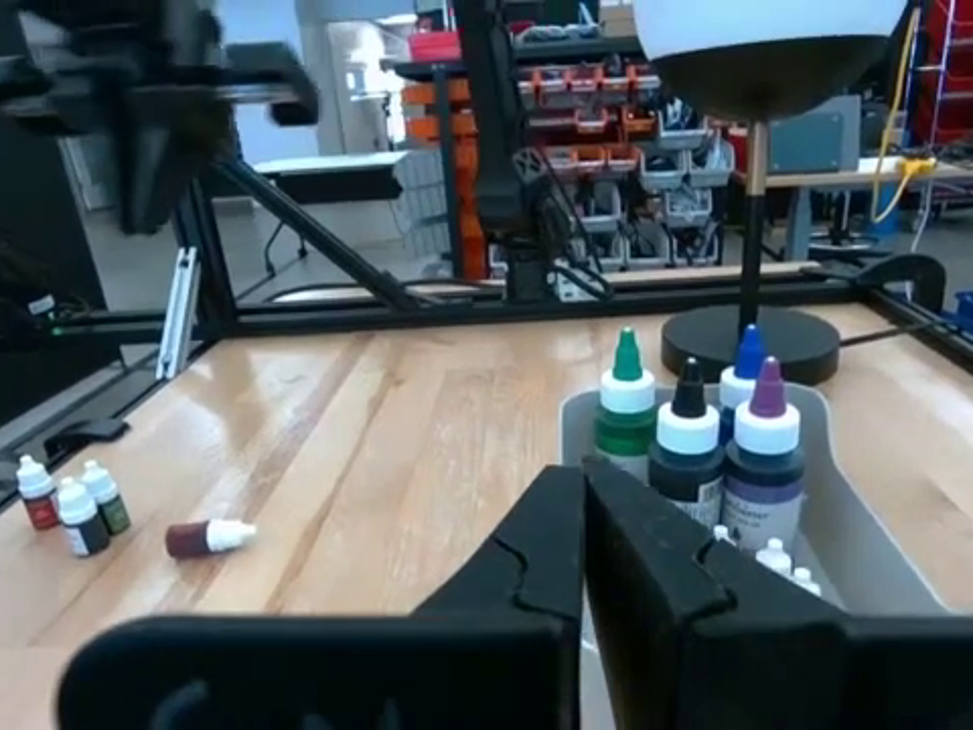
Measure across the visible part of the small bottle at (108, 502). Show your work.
Actual size ≈ 4.8 cm
Endpoints: (87, 461), (123, 529)
Size in the image = sqrt((123 - 87)^2 + (529 - 461)^2) = 77 px
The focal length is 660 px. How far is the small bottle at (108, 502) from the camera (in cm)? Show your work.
Depth = focal length * actual size / size in the image = 660 * 4.8 / 77 = 41.1 cm
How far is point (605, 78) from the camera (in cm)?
199.6
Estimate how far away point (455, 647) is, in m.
0.035
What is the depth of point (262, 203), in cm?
68.1
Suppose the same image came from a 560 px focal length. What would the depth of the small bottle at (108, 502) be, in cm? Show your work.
Depth = focal length * actual size / size in the image = 560 * 4.8 / 77 = 34.9 cm
